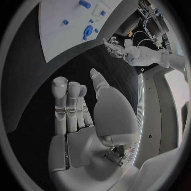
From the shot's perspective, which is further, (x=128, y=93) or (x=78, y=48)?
(x=128, y=93)

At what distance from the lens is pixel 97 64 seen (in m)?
0.793

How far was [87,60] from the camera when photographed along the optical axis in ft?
2.324

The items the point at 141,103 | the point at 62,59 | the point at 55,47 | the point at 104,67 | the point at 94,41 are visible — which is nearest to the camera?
the point at 55,47

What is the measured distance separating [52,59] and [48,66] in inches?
1.36

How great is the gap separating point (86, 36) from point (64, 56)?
0.150 m

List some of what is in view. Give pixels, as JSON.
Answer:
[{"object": "task board", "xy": [68, 36]}]

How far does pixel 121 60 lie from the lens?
132.9 cm

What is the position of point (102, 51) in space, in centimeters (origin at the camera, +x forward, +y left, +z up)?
(94.4, -16.0, 71.0)

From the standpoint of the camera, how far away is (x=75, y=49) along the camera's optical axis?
11.09 inches

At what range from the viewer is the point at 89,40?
0.307 m

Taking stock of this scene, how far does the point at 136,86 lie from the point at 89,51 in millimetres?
1749

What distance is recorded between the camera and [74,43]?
0.733ft

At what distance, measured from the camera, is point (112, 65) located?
3.241 feet

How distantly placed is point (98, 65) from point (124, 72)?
834mm

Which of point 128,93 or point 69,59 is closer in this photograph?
point 69,59

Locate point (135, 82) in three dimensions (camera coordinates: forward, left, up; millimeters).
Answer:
(1593, -1523, 374)

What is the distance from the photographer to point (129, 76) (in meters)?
1.339
